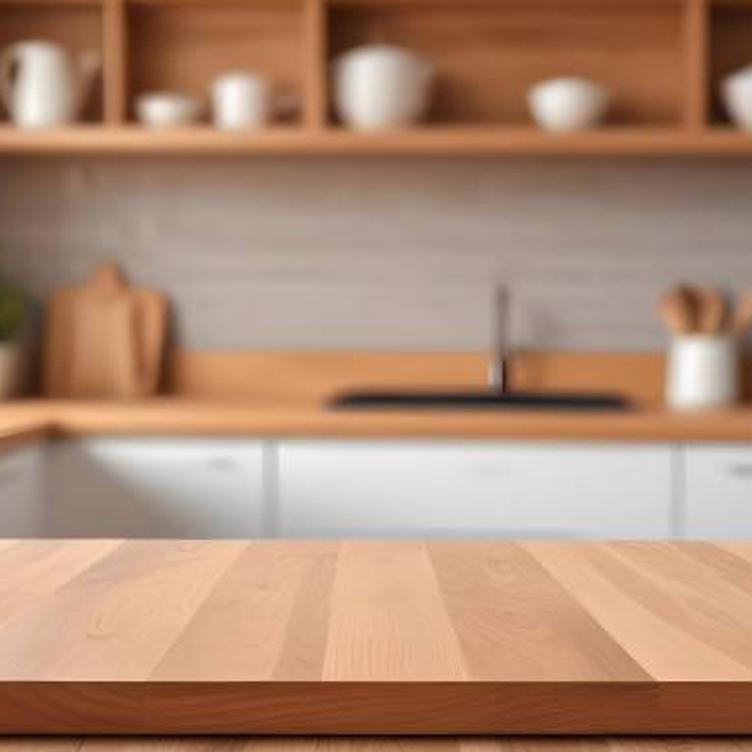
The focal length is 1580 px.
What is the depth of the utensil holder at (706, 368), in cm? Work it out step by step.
Edge pixels: (699, 333), (699, 411)
Actual size: about 19.3 cm
Size in the image = 411 - 333 = 78 px
Depth = focal length * actual size / size in the image = 1580 * 19.3 / 78 = 390.9 cm
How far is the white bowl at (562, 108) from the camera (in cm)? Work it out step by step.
Edge pixels: (526, 104), (610, 104)
Actual size: about 20.2 cm
Size in the image = 610 - 526 = 84 px
Depth = focal length * actual size / size in the image = 1580 * 20.2 / 84 = 380.0 cm
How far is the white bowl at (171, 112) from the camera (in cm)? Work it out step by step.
Edge pixels: (134, 109), (201, 109)
Actual size: about 16.6 cm
Size in the image = 201 - 134 = 67 px
Depth = focal length * actual size / size in the image = 1580 * 16.6 / 67 = 391.5 cm
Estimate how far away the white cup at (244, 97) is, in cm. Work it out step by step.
Edge pixels: (210, 100), (271, 100)
Actual size: about 14.8 cm
Size in the image = 271 - 210 = 61 px
Depth = focal length * actual size / size in the image = 1580 * 14.8 / 61 = 383.3 cm
